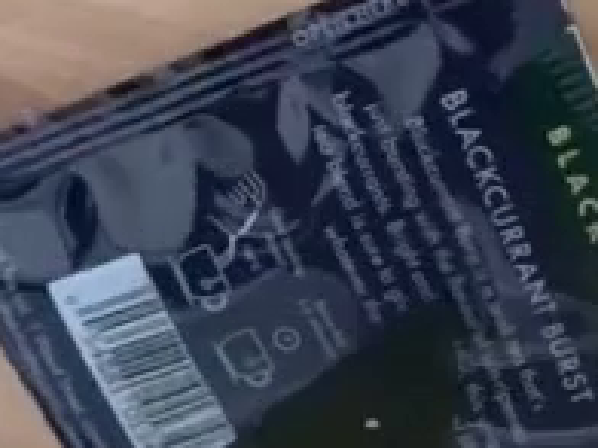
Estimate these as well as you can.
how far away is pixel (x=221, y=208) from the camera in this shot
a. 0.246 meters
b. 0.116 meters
b
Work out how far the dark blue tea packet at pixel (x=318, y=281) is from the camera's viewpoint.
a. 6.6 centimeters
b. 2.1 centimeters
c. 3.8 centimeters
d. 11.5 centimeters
d
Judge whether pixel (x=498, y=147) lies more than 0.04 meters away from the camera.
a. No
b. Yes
b
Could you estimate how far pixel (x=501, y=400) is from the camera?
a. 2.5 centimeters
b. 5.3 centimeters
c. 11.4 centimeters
c
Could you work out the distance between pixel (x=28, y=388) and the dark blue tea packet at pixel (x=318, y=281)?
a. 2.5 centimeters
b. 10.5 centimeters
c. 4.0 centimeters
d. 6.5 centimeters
c
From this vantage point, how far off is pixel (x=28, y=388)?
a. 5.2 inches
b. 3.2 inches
a
